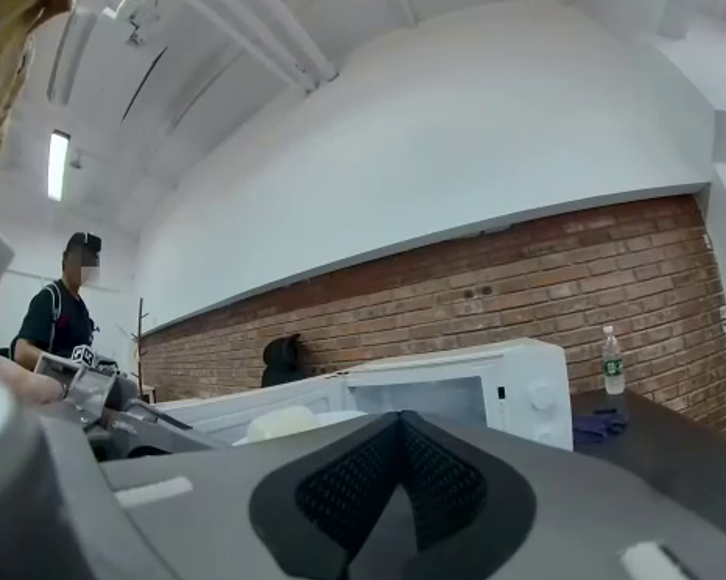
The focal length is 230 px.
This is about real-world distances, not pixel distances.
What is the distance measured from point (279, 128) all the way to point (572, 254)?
1935 millimetres

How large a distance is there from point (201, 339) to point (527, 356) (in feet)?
7.414

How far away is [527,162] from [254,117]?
2197 mm

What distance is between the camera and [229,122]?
1.884 m

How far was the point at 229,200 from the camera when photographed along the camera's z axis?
65.35 inches

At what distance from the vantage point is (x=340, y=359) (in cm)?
110.8

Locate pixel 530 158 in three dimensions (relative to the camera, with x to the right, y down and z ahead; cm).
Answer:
(61.0, -51.4, 68.6)

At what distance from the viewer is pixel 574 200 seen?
59.3cm

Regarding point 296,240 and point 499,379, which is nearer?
point 499,379

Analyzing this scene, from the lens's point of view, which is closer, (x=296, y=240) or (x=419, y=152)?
(x=419, y=152)

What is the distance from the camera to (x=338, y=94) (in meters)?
1.287

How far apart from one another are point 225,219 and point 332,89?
1.167 m

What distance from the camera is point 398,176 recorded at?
954 millimetres

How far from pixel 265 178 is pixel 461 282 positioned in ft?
4.530

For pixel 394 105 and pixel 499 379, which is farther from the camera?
pixel 394 105

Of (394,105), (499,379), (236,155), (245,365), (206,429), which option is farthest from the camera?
(236,155)

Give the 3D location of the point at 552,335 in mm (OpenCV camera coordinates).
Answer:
(673, 164, 667)

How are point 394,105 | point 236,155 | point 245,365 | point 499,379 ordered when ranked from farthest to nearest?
point 236,155 → point 245,365 → point 394,105 → point 499,379

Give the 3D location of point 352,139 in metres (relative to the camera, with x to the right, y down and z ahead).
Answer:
(-0.075, -0.783, 1.130)

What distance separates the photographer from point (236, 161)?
175.6 cm

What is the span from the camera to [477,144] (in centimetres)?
79.9

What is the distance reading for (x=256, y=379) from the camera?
1.409 m

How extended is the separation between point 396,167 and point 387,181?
0.253ft
